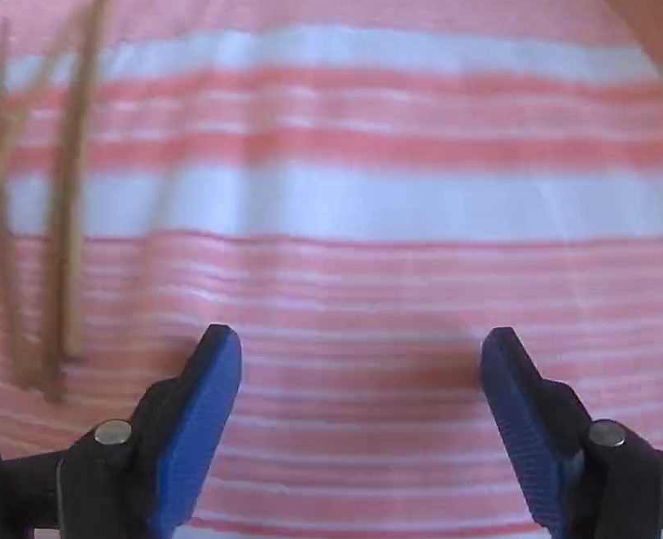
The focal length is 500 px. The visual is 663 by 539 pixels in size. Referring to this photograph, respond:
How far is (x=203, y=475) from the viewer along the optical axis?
90 mm

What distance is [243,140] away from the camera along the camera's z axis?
0.555ft

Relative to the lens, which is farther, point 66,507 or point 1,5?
point 1,5

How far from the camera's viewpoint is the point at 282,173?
161 millimetres

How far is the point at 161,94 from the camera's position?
0.186 m

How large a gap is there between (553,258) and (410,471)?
0.246 feet

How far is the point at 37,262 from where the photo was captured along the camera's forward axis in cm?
15.0

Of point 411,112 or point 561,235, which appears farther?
point 411,112

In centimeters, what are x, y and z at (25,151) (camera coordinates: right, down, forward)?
(-12.8, -4.4, 17.6)

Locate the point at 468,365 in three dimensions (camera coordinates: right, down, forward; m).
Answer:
(0.036, 0.026, 0.127)

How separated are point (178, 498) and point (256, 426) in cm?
4.7

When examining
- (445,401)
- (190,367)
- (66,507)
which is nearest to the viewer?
(66,507)

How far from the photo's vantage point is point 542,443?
76 millimetres

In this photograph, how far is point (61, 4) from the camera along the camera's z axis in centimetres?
23.3

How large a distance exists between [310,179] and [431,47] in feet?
0.275

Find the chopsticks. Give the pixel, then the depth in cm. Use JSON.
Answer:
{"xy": [58, 208], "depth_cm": 16.1}

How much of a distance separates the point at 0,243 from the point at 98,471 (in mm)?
126

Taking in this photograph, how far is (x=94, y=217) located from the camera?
0.520ft
